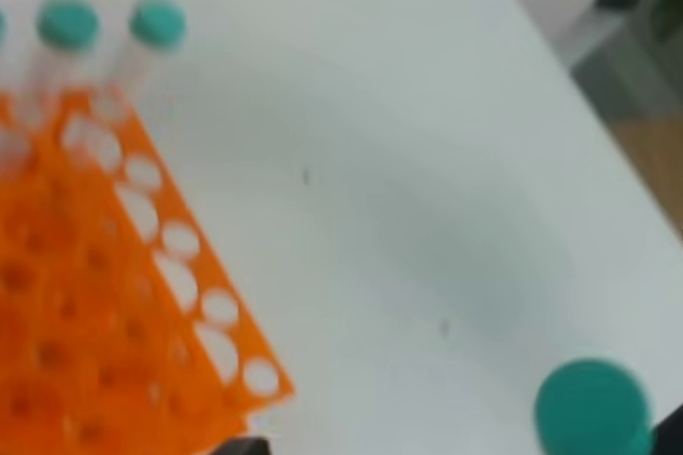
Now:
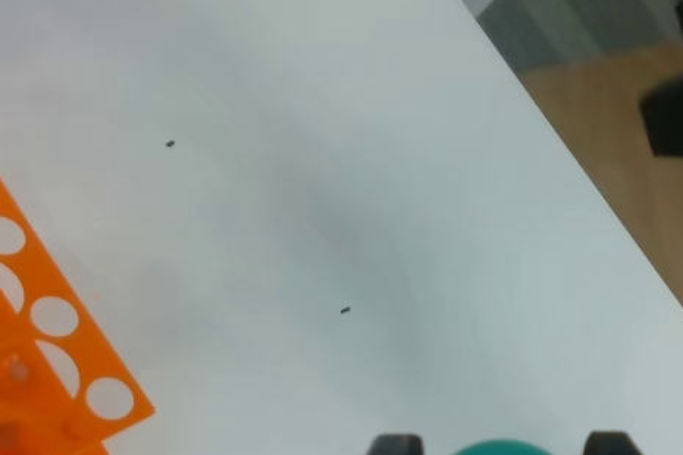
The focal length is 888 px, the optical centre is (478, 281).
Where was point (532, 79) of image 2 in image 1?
[614, 136]
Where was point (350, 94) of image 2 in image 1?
[458, 138]
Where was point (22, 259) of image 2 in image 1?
[198, 256]
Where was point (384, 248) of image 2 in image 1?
[480, 276]
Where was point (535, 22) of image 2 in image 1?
[621, 81]
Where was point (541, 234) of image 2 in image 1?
[622, 276]
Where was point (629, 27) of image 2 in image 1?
out of view
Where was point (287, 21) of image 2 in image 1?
[408, 71]
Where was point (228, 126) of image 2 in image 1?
[355, 160]
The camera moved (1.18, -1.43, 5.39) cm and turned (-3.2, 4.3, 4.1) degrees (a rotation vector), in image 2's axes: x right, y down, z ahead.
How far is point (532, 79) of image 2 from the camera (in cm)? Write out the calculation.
In image 1: (614, 136)
Lens distortion: small
With the camera's turn undone = (614, 136) rotated by (3.2, -4.3, -4.1) degrees = (535, 79)
Disparity in x = 535 - 532 = 3 px, too small to triangulate
Depth by eye ≈ 267.7 cm
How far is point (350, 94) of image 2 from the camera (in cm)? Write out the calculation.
In image 1: (458, 138)
Lens distortion: small
With the camera's turn undone = (458, 138) rotated by (3.2, -4.3, -4.1) degrees = (378, 90)
Disparity in x = 378 - 350 = 28 px
Pixels from centre = 378 - 478 = -100 px
Depth = (focal length * move right - pixels from centre * move ahead) / disparity = (888 * 1.18 - (-100) * 5.39) / 28 = (1047.84 - (-539)) / 28 = 1586.84 / 28 = 56.7 cm
